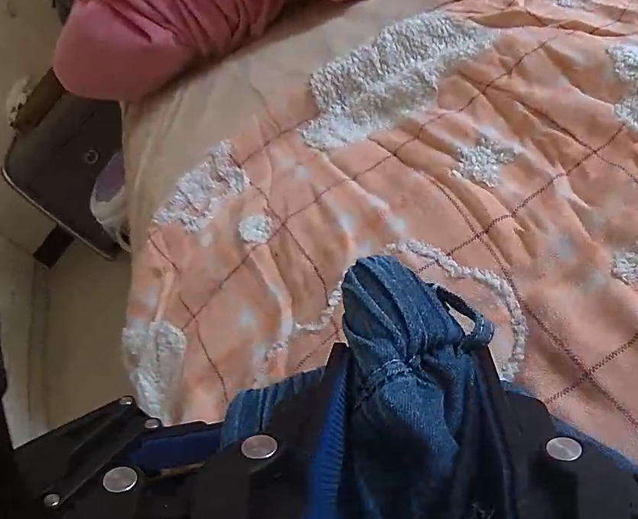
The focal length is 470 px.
Operator: I'd like the distance from the camera to pixel (525, 177). Report lengths in cm. A rough figure will do.
Robot: 20 centimeters
Operator: farther from camera: pixel (168, 437) or pixel (194, 221)?
Robot: Pixel (194, 221)
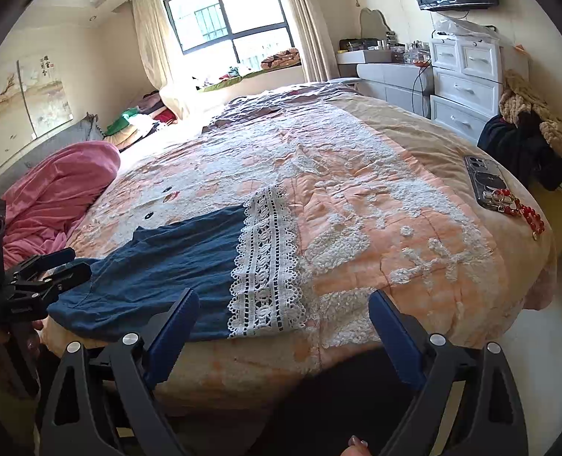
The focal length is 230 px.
Operator: I'd like the distance from the camera to pixel (177, 248). Report lengths in cm. A rough figure will do.
Robot: 30 centimeters
Operator: farther from camera: pixel (153, 104) or pixel (403, 54)?
Robot: Pixel (153, 104)
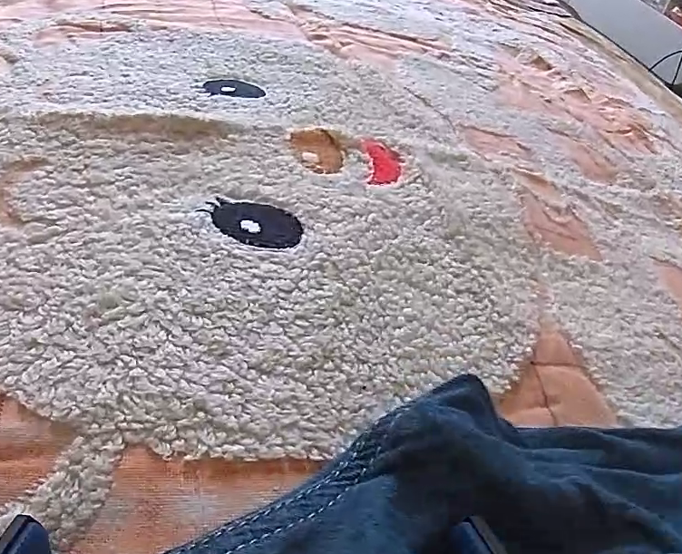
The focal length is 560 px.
Operator: I'd like the distance from the camera to pixel (34, 21). Report lengths in cm. A rough figure will do.
Robot: 30 centimeters
Operator: farther from camera: pixel (24, 404) or pixel (51, 125)?
Robot: Pixel (51, 125)
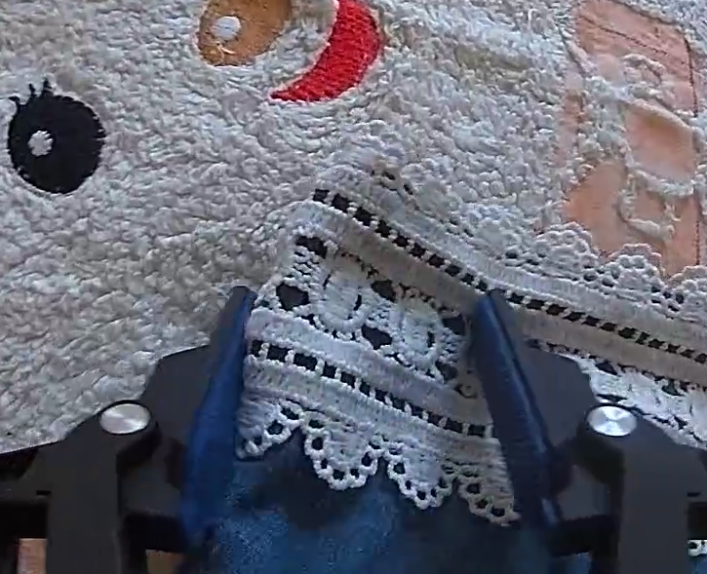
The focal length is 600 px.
Operator: I'd like the distance from the camera to pixel (681, 79). Report lengths in cm. A rough figure will do.
Robot: 16 centimeters
